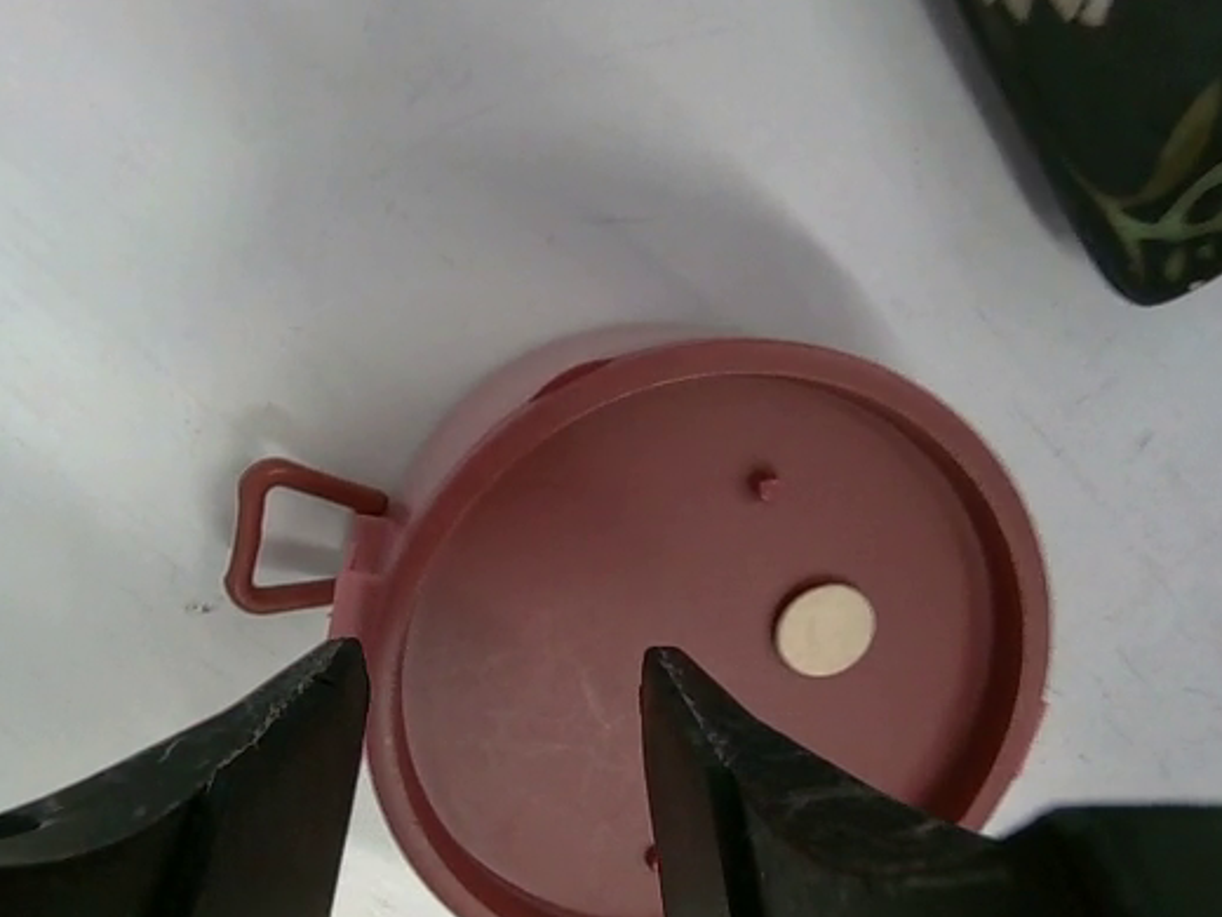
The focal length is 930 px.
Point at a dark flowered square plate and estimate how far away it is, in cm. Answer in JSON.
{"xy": [1152, 95], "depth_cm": 22.3}
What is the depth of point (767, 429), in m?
0.180
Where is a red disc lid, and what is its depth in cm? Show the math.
Location: (762, 506)
Opposite edges: (385, 804), (1007, 477)
Size in the image = sqrt((1007 - 385)^2 + (804 - 477)^2) = 703 px
Actual size ≈ 14.1 cm
Distance = focal length * actual size / size in the image = 930 * 14.1 / 703 = 18.7 cm
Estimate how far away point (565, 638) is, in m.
0.189
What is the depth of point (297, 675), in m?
0.127
